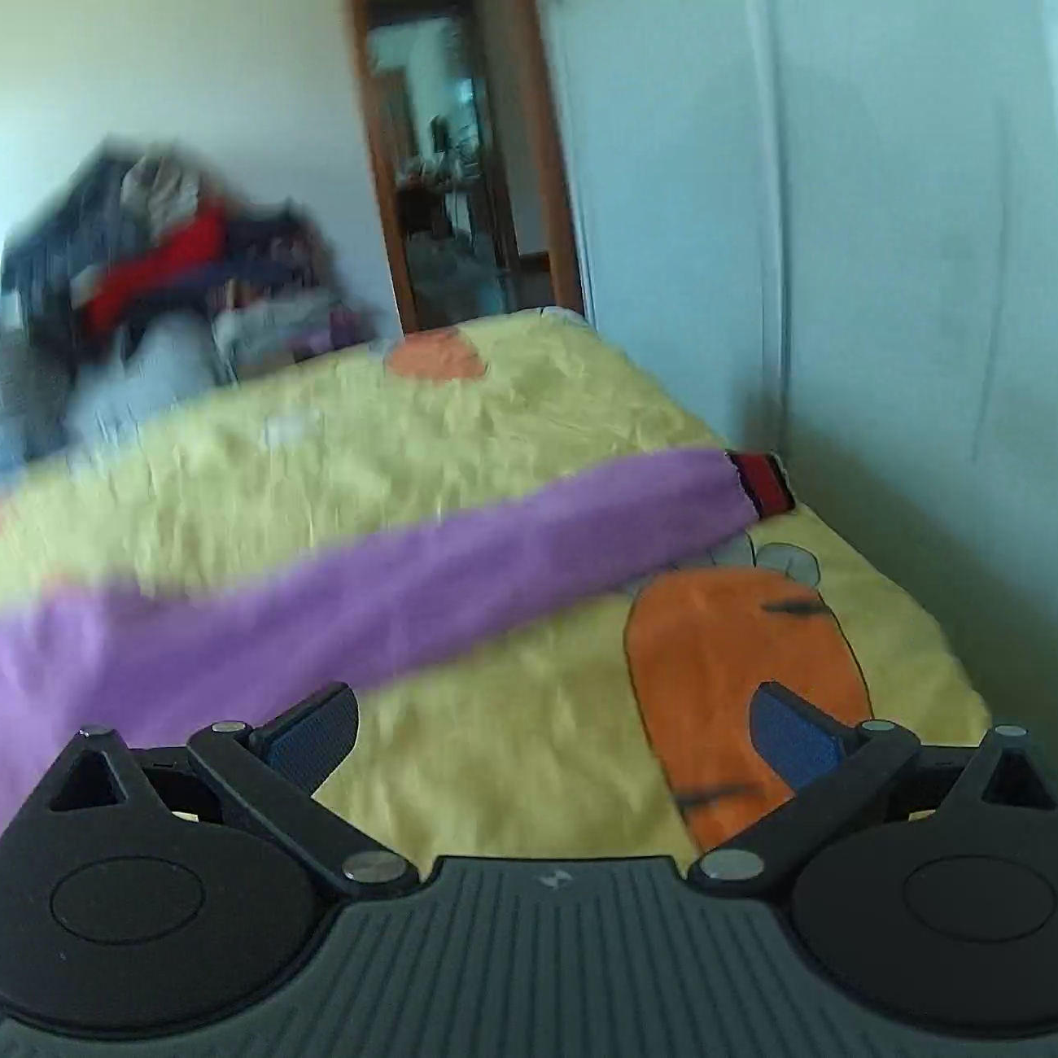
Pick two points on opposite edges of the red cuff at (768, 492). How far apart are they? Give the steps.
Real size ≈ 3.3 cm
Edges: (752, 453), (778, 515)
Apparent size = sqrt((778 - 752)^2 + (515 - 453)^2) = 67 px
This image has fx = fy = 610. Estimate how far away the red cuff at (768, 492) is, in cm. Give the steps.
Depth = focal length * real size / apparent size = 610 * 3.3 / 67 = 30.0 cm
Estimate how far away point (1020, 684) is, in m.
0.395
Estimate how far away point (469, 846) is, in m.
0.170
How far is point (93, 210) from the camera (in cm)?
127.5
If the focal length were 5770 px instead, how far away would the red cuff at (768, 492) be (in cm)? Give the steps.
Depth = focal length * real size / apparent size = 5770 * 3.3 / 67 = 284.2 cm
